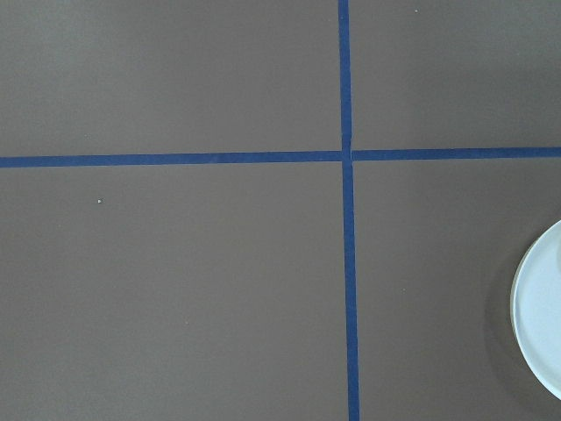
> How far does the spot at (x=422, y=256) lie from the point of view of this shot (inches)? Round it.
about 15 inches
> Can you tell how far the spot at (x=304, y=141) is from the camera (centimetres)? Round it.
about 38 centimetres
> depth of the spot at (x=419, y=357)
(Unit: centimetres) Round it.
about 37 centimetres
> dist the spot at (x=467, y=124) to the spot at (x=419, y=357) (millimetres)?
about 220 millimetres
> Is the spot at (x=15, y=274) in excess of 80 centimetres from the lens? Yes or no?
no
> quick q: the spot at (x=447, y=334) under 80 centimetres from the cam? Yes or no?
yes
